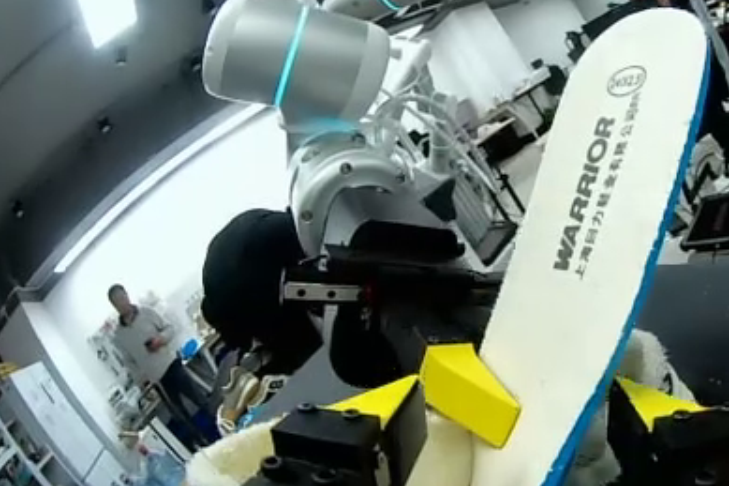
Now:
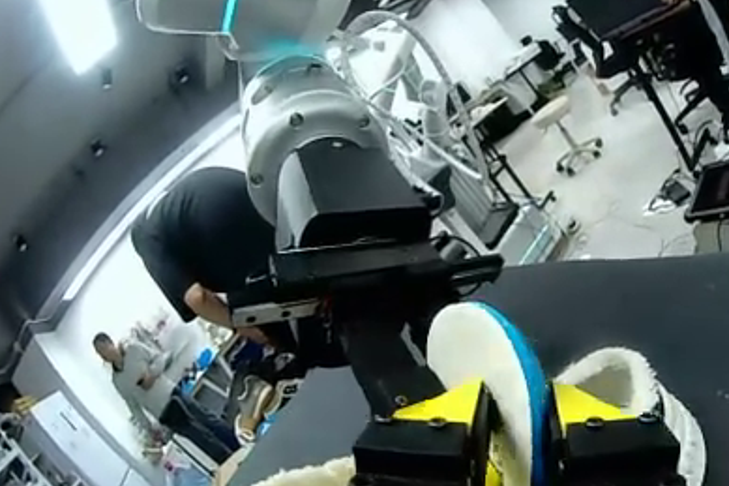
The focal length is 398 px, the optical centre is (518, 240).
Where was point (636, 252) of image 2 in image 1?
hidden
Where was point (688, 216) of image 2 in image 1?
[684, 245]
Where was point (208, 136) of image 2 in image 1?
[217, 125]
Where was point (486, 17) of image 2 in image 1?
[500, 37]
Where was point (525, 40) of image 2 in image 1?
[536, 63]
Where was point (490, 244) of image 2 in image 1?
[486, 261]
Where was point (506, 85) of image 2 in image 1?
[514, 106]
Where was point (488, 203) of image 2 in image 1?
[487, 220]
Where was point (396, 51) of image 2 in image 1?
[411, 60]
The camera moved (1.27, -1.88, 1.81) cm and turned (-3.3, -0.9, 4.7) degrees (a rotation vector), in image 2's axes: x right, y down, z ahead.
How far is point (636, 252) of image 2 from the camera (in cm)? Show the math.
In image 1: hidden, so can't triangulate
Estimated depth ~ 162.9 cm
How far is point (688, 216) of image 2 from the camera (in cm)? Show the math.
In image 1: (684, 245)
Lens distortion: too large to triangulate
Estimated depth ~ 94.8 cm
